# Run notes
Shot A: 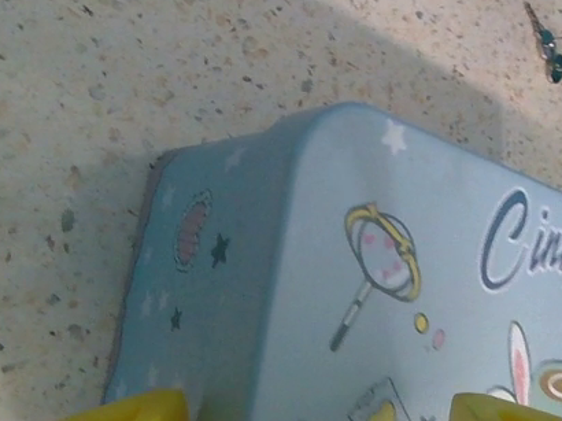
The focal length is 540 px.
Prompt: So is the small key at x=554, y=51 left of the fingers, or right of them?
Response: Right.

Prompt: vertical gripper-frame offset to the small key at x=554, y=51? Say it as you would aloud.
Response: Up three centimetres.

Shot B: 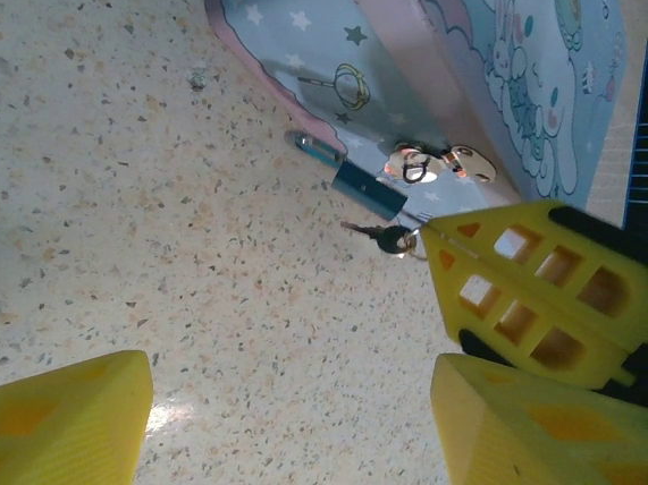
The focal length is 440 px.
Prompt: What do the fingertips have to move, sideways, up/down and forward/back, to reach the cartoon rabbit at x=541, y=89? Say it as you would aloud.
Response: Right nine centimetres, then up four centimetres, then forward nine centimetres.

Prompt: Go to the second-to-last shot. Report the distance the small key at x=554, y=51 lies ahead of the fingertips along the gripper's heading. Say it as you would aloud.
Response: Twenty centimetres.

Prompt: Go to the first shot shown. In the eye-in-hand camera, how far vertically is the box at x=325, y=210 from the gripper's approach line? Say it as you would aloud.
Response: Up four centimetres.

